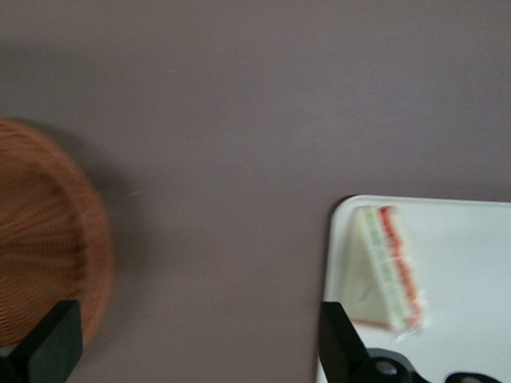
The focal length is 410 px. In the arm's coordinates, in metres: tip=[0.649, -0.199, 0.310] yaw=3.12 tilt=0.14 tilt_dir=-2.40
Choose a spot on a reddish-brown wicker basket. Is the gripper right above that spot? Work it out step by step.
Reddish-brown wicker basket: pixel (3, 235)
Going straight down, the gripper lands at: (194, 205)
Offset right in the image ~ -0.202 m
Offset up in the image ~ -0.024 m
Image right, in the arm's axes = (cos(yaw), sin(yaw)) = (cos(3.12), sin(3.12)) = (-1.000, 0.022)
Image up, in the arm's axes = (-sin(yaw), cos(yaw)) = (-0.022, -1.000)
Move = offset right * image right + offset up * image up = -0.202 * (-1.000, 0.022) + (-0.024) * (-0.022, -1.000) = (0.203, 0.020) m
Goal = tip + move = (0.649, -0.199) + (0.203, 0.020) = (0.852, -0.179) m
Length of the move = sqrt(0.203**2 + 0.020**2) = 0.204 m
Lined up (within 0.02 m)? 0.204 >= 0.02, so no
